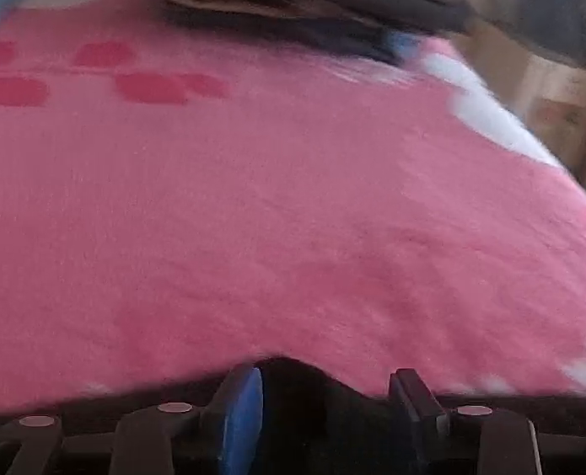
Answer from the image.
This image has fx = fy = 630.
Say the depth of the spot at x=389, y=217. Measure in meters. Answer in JSON. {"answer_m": 0.286}
Say the depth of the spot at x=545, y=216. Measure in meters. Answer in JSON. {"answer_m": 0.314}
Say the depth of the spot at x=314, y=280. Measure in meters. Answer in JSON. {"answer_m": 0.242}
Say the depth of the spot at x=303, y=33. Measure in meters. Answer in JSON. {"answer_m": 0.451}
Say the depth of the spot at x=62, y=226. Measure in meters. Answer in JSON. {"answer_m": 0.241}
Say the depth of the spot at x=8, y=240. Measure in meters. Answer in JSON. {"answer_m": 0.229}
